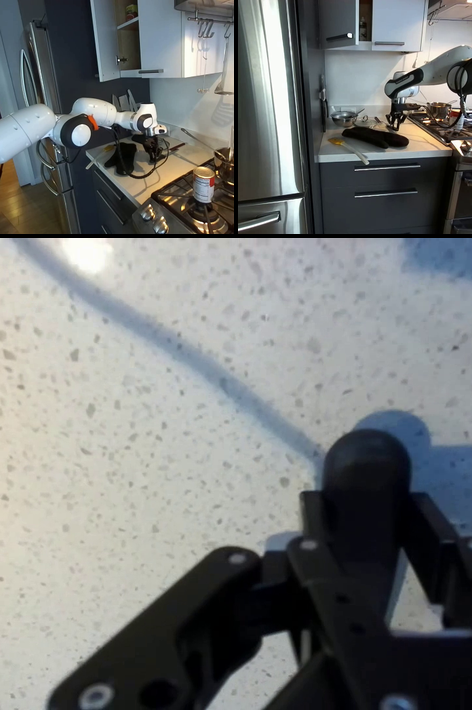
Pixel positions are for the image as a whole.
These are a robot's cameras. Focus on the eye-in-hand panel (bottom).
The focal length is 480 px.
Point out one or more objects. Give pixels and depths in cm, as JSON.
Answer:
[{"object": "straight spatula", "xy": [368, 463], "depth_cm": 15.4}]

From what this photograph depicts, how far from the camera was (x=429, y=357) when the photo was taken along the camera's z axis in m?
0.162

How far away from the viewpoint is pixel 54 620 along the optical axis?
22.5 cm

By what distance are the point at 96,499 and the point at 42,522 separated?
26mm

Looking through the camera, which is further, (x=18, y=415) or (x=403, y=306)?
(x=18, y=415)

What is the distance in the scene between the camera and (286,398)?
172 millimetres

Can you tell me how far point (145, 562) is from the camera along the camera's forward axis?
0.208 metres

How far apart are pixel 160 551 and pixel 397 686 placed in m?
0.145

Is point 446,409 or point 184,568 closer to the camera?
point 446,409

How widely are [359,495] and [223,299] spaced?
0.259 ft

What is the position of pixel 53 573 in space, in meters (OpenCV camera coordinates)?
(-0.078, 0.043, 0.214)

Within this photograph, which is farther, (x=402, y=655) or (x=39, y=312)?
(x=39, y=312)

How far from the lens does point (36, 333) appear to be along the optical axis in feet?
0.555

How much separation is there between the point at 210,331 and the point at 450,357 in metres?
0.083

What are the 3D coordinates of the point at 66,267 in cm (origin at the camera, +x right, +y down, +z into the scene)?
(-5.4, -6.6, 15.9)

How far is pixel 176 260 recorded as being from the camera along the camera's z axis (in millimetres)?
155

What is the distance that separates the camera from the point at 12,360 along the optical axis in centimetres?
17.4

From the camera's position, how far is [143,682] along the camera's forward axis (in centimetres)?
8.4
